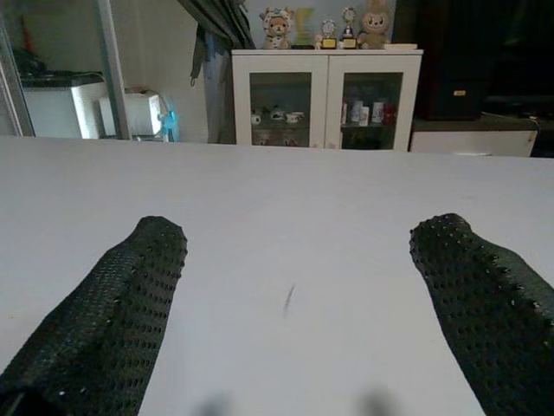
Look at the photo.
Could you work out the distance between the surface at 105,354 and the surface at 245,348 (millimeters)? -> 165 mm
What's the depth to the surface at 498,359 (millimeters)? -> 70 mm
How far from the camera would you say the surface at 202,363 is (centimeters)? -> 20.5 cm
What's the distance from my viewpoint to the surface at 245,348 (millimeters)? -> 215 mm
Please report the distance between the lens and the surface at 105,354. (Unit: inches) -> 2.4 in
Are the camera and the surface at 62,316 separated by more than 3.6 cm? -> yes
